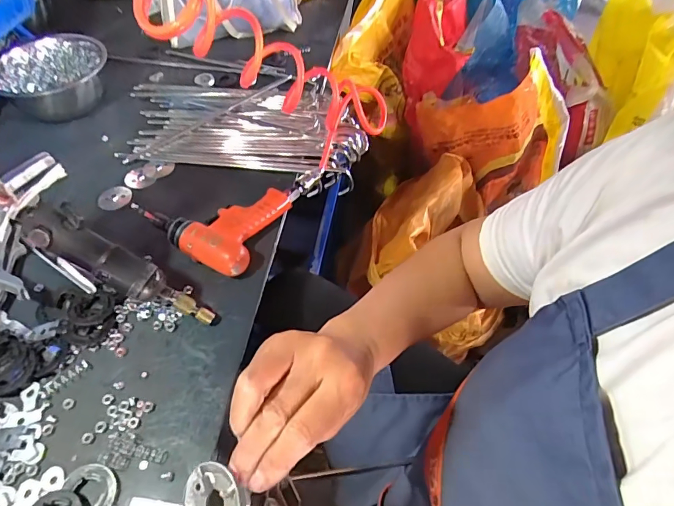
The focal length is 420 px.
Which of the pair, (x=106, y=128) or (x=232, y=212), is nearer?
(x=232, y=212)

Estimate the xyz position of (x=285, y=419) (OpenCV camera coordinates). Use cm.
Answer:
(-2.9, 9.6, 24.2)

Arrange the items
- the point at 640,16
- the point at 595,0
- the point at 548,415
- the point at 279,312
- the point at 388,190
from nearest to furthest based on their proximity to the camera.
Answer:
the point at 548,415
the point at 279,312
the point at 640,16
the point at 388,190
the point at 595,0

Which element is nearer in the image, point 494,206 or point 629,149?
point 629,149

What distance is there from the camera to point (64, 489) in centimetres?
36.5

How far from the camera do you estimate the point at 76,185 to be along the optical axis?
609 millimetres

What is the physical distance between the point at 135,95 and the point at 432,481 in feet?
2.519

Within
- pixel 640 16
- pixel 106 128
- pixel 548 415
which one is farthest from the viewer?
pixel 640 16

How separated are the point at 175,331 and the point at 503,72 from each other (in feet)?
3.457

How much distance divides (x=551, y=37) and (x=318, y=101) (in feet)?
2.359

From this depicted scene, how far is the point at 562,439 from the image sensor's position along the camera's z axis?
0.736 ft

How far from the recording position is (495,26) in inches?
42.11

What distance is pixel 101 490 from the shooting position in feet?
1.209

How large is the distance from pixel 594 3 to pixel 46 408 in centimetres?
272.3

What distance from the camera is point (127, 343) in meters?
0.459

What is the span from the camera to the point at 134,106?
0.740 meters

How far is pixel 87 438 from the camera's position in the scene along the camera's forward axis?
39.6cm

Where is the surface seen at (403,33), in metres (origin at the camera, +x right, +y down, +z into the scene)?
(0.167, -0.548, 1.047)

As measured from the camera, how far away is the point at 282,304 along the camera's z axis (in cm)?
61.8

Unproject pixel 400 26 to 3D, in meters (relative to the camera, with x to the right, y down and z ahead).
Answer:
(0.155, -0.549, 1.014)

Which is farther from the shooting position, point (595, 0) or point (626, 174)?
point (595, 0)

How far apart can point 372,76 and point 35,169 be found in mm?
699

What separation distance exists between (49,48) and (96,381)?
25.13 inches
